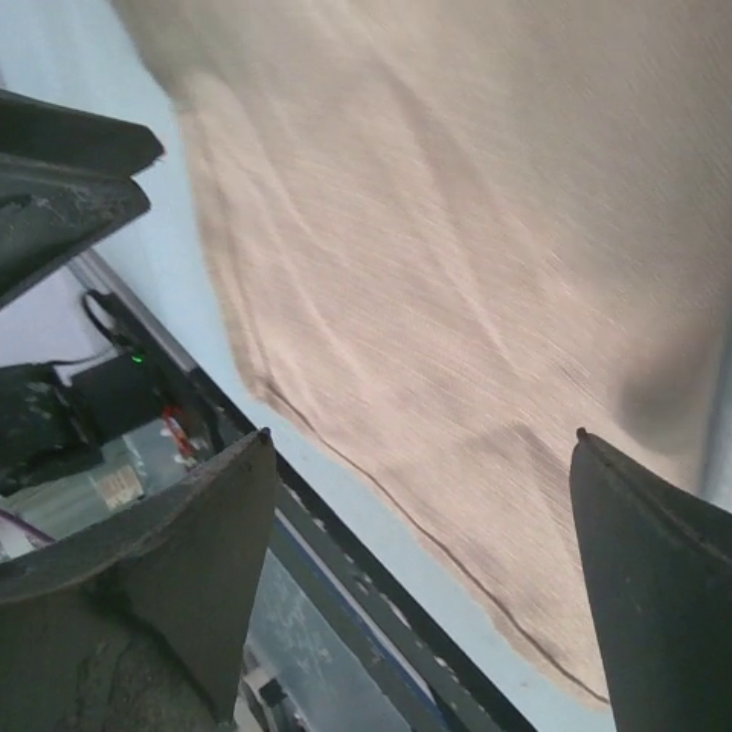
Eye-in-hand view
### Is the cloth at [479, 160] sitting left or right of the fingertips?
Right

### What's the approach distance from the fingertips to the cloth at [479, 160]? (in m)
~0.064m

